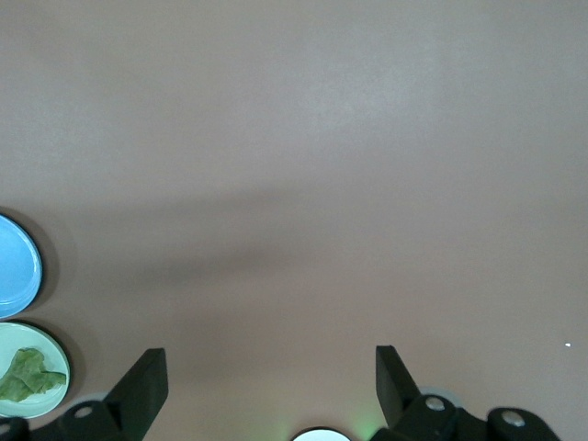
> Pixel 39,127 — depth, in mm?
~569 millimeters.
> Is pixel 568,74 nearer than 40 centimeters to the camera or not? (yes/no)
No.
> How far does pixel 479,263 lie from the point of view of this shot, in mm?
~610 millimeters.
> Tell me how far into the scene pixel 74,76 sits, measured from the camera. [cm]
~55.1 centimeters.
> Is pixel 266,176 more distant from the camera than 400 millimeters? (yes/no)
Yes.
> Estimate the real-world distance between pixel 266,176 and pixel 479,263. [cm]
~39.2 centimeters.
